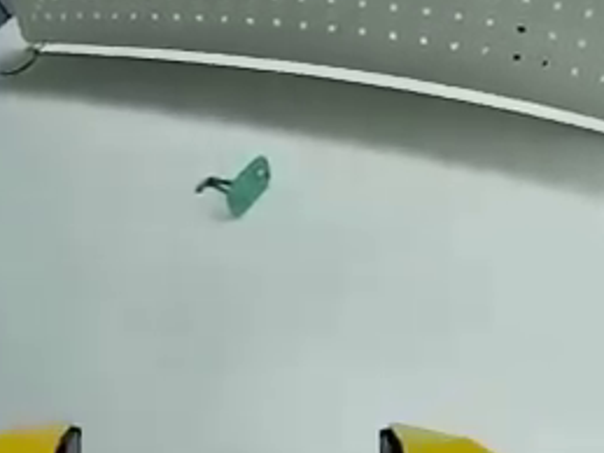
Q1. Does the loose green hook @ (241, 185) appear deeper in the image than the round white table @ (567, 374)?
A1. yes

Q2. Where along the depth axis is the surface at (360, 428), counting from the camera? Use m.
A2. 0.23 m

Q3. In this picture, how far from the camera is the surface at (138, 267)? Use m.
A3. 0.30 m

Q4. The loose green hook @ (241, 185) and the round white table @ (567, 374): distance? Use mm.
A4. 229 mm

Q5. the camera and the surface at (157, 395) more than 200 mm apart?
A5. yes

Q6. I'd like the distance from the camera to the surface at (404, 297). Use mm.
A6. 275 mm

